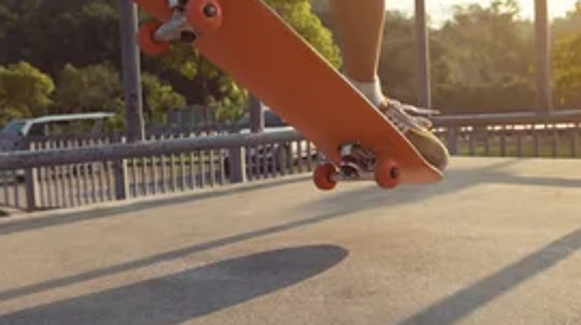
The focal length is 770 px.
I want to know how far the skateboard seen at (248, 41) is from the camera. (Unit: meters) About 1.402 m.
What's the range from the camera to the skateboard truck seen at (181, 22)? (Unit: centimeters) It's roughly 133.7 cm from the lens.
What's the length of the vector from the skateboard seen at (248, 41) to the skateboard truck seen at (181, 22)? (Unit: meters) Looks like 0.134 m.
